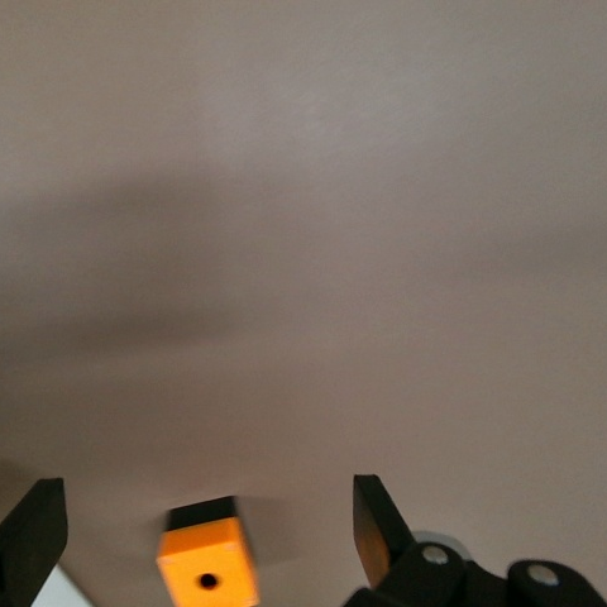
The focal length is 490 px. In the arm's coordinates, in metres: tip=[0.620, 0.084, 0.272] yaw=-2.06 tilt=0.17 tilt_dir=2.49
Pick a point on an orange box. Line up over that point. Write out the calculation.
Orange box: pixel (204, 567)
Spot straight below the gripper: (235, 283)
Gap right in the picture ≈ -0.030 m
Gap up in the picture ≈ -0.256 m
Picture right, in the arm's axes = (cos(yaw), sin(yaw)) = (cos(-2.06), sin(-2.06)) = (-0.470, -0.883)
Picture up, in the arm's axes = (-sin(yaw), cos(yaw)) = (0.883, -0.470)
Move = gap right * picture right + gap up * picture up = -0.030 * (-0.470, -0.883) + (-0.256) * (0.883, -0.470) = (-0.212, 0.147) m
Target = tip + move = (0.620, 0.084) + (-0.212, 0.147) = (0.408, 0.231) m
Distance to move = sqrt((-0.212)^2 + 0.147^2) = 0.258 m
Lined up before the move (within 0.02 m)? 0.258 >= 0.02, so no
